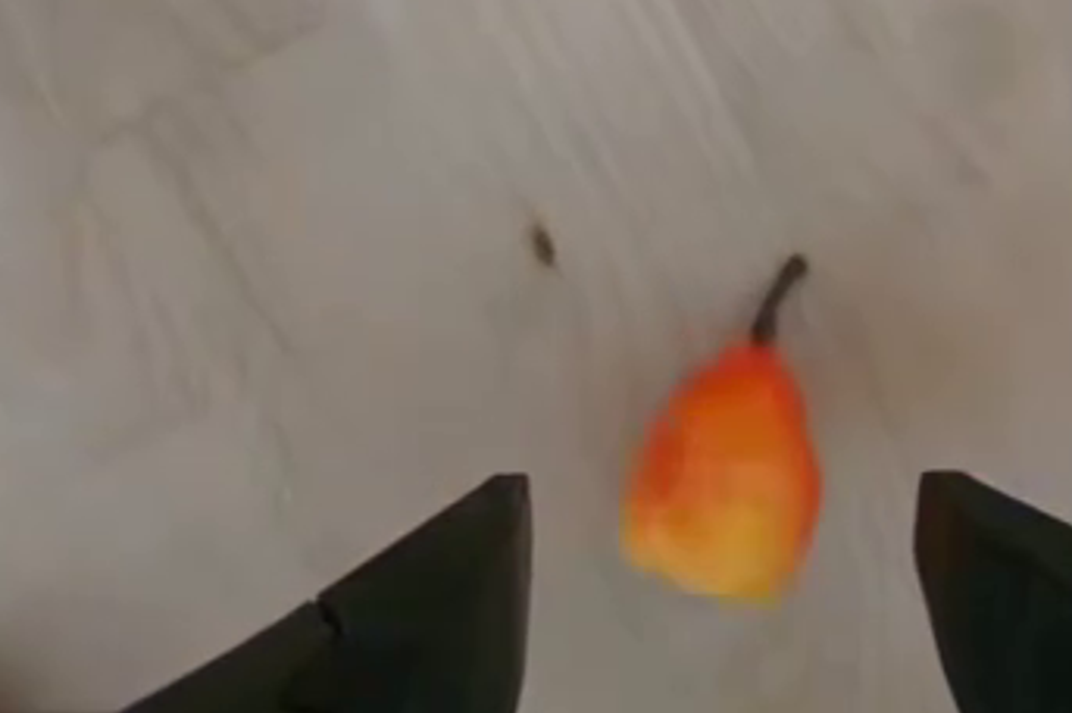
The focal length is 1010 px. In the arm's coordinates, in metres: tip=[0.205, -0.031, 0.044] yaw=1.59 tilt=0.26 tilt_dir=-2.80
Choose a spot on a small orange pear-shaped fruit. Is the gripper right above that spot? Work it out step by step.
Small orange pear-shaped fruit: pixel (739, 508)
Where the gripper would land: (719, 455)
Offset right in the image ≈ 0.003 m
Offset up in the image ≈ -0.006 m
Image right, in the arm's axes = (cos(yaw), sin(yaw)) = (cos(1.59), sin(1.59)) = (-0.019, 1.000)
Image up, in the arm's axes = (-sin(yaw), cos(yaw)) = (-1.000, -0.019)
Move = offset right × image right + offset up × image up = 0.003 × (-0.019, 1.000) + (-0.006) × (-1.000, -0.019) = (0.006, 0.003) m
New position = tip + move = (0.205, -0.031) + (0.006, 0.003) = (0.211, -0.028) m
Length of the move = √(0.006² + 0.003²) = 0.007 m
Lined up (within 0.02 m)? 0.007 < 0.02, so yes
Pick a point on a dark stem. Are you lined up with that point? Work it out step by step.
Dark stem: pixel (789, 276)
Where the gripper would land: (719, 455)
Offset right in the image ≈ 0.010 m
Offset up in the image ≈ 0.024 m
Image right, in the arm's axes = (cos(yaw), sin(yaw)) = (cos(1.59), sin(1.59)) = (-0.019, 1.000)
Image up, in the arm's axes = (-sin(yaw), cos(yaw)) = (-1.000, -0.019)
Move = offset right × image right + offset up × image up = 0.010 × (-0.019, 1.000) + 0.024 × (-1.000, -0.019) = (-0.024, 0.010) m
New position = tip + move = (0.205, -0.031) + (-0.024, 0.010) = (0.181, -0.021) m
Length of the move = √((-0.024)² + 0.010²) = 0.026 m
Lined up (within 0.02 m)? 0.026 ≥ 0.02, so no
